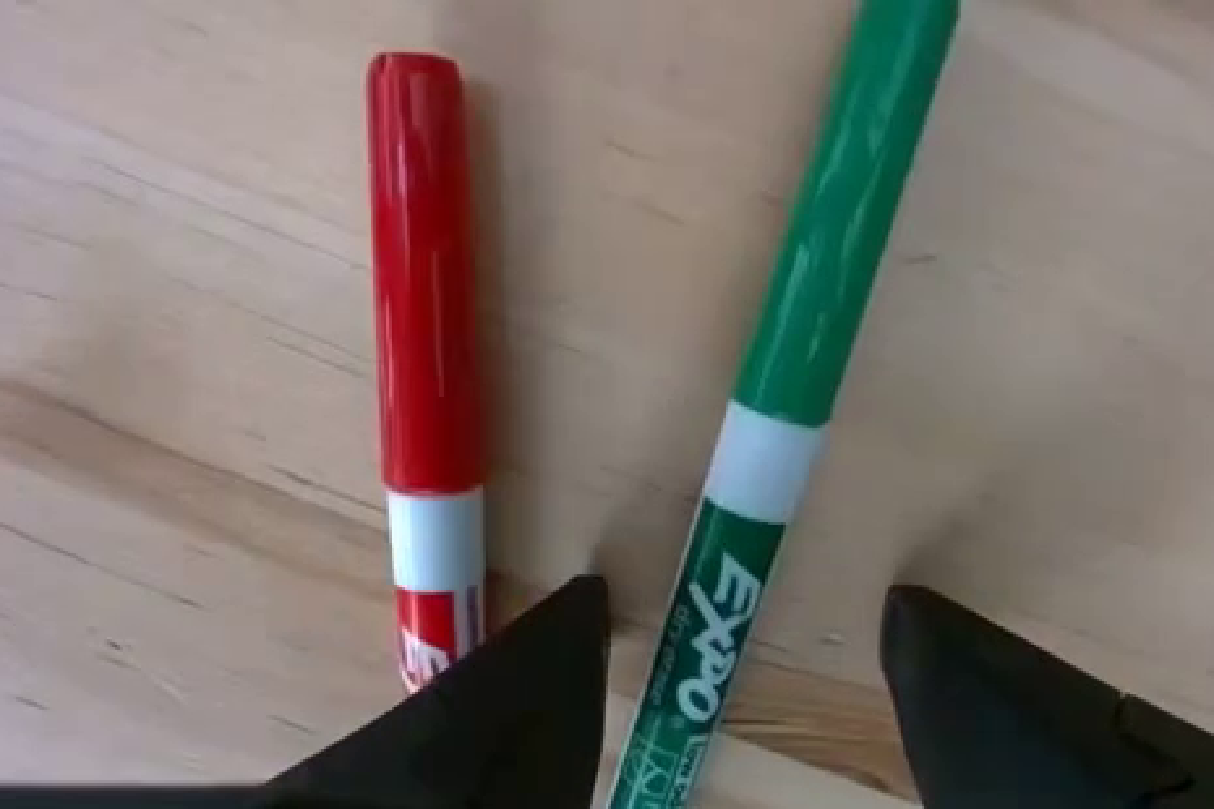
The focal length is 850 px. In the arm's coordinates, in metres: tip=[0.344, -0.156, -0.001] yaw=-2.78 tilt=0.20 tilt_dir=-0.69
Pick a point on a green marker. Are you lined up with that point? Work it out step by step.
Green marker: pixel (761, 447)
Where the gripper would land: (768, 624)
Error right in the image ≈ -0.001 m
Error up in the image ≈ 0.026 m
Image right, in the arm's axes = (cos(yaw), sin(yaw)) = (cos(-2.78), sin(-2.78)) = (-0.935, -0.354)
Image up, in the arm's axes = (-sin(yaw), cos(yaw)) = (0.354, -0.935)
Move = error right × image right + error up × image up = -0.001 × (-0.935, -0.354) + 0.026 × (0.354, -0.935) = (0.010, -0.024) m
Goal = tip + move = (0.344, -0.156) + (0.010, -0.024) = (0.354, -0.180) m
Distance to move = √(0.010² + (-0.024)²) = 0.026 m
Lined up (within 0.02 m)? 0.026 ≥ 0.02, so no
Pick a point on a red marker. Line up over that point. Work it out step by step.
Red marker: pixel (426, 288)
Where the gripper would land: (768, 624)
Error right in the image ≈ -0.035 m
Error up in the image ≈ 0.042 m
Image right, in the arm's axes = (cos(yaw), sin(yaw)) = (cos(-2.78), sin(-2.78)) = (-0.935, -0.354)
Image up, in the arm's axes = (-sin(yaw), cos(yaw)) = (0.354, -0.935)
Move = error right × image right + error up × image up = -0.035 × (-0.935, -0.354) + 0.042 × (0.354, -0.935) = (0.048, -0.027) m
Goal = tip + move = (0.344, -0.156) + (0.048, -0.027) = (0.392, -0.183) m
Distance to move = √(0.048² + (-0.027)²) = 0.055 m
Lined up to begin with (within 0.02 m)? 0.055 ≥ 0.02, so no
